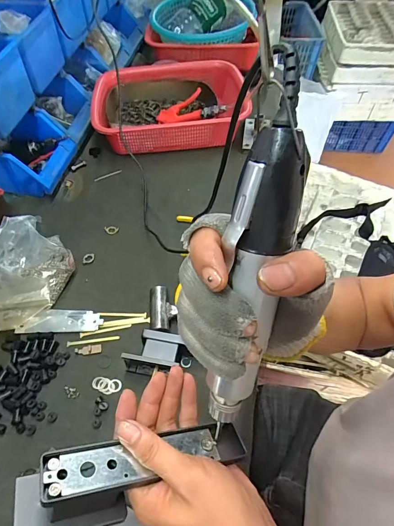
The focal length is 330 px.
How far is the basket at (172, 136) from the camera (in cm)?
81.2
